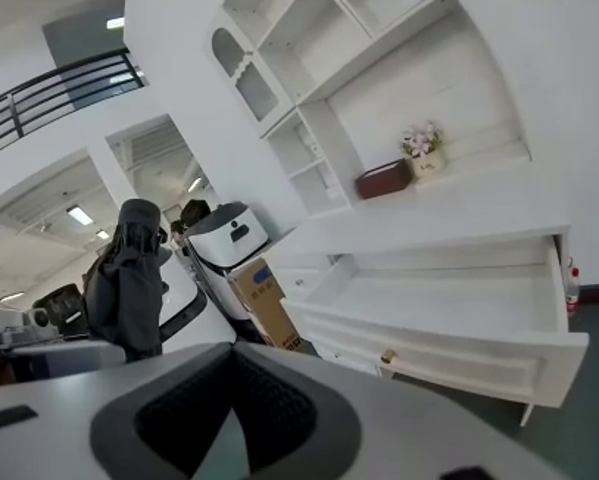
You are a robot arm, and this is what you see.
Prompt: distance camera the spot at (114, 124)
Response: The camera is 1.60 meters from the spot at (114, 124).

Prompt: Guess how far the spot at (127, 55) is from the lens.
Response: Estimated at 1.79 meters.

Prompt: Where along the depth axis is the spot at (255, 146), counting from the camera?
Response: Depth: 1.53 meters.

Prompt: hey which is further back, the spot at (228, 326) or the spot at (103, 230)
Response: The spot at (103, 230) lies farther out.

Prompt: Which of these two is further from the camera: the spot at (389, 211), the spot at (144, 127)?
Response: That's the spot at (144, 127).

